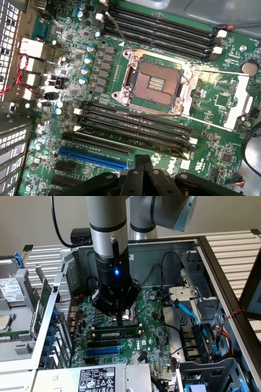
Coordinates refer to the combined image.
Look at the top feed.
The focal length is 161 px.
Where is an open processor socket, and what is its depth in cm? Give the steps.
Location: (157, 84)
Edges: (125, 75), (189, 92)
Size in pixels = √((189 - 125)² + (92 - 75)²) = 66 px
Actual size ≈ 8.4 cm
Depth = focal length × actual size / size in pixels = 161 × 8.4 / 66 = 20.5 cm
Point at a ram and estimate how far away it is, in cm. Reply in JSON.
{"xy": [134, 139], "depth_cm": 20.4}
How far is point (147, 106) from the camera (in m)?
0.21
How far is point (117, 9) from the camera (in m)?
0.20
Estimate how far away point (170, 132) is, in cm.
20.9
